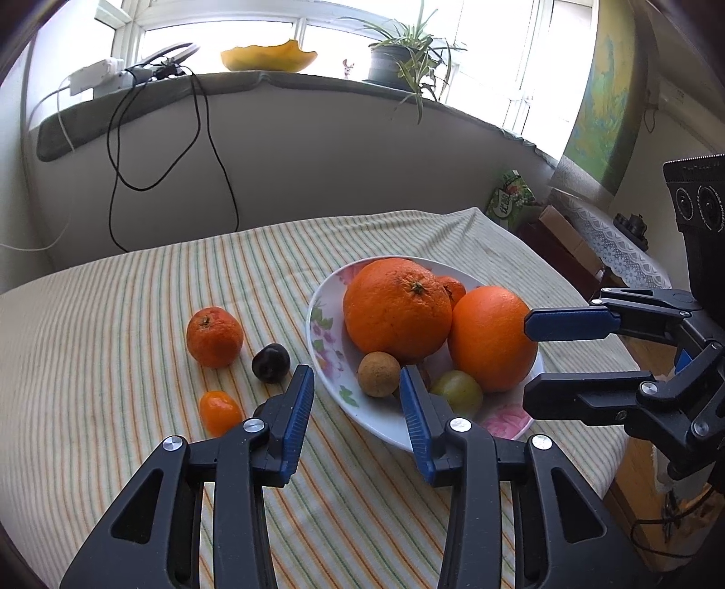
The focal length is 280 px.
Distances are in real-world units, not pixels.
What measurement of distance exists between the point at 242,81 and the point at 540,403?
50.9 cm

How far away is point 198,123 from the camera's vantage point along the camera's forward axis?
312 mm

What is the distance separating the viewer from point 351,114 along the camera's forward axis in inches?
17.24

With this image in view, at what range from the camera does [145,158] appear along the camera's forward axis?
0.996 feet

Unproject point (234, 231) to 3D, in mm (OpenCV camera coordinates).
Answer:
(-238, -136, 492)

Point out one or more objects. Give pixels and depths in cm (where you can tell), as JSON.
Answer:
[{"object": "dark plum", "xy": [271, 363], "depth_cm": 16.0}, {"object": "mandarin", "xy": [214, 336], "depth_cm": 15.2}, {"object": "potted plant", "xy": [399, 59]}, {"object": "floral plate", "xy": [322, 317], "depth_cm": 18.1}, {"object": "lace-covered cabinet", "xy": [612, 245]}, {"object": "yellow bowl", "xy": [270, 57]}]

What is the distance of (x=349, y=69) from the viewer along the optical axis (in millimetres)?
882

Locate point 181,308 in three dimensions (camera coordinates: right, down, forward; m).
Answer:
(-0.143, 0.005, 0.195)

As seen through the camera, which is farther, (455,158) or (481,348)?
(455,158)

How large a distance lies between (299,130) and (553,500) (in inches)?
21.13

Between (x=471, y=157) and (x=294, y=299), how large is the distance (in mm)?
667

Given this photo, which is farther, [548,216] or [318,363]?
[548,216]

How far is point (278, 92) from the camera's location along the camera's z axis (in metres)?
0.352

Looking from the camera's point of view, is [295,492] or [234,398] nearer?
[295,492]

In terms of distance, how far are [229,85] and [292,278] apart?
35.1cm

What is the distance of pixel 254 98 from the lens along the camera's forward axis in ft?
1.118

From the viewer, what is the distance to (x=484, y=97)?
4.232 feet

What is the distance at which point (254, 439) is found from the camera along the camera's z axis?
7.2cm
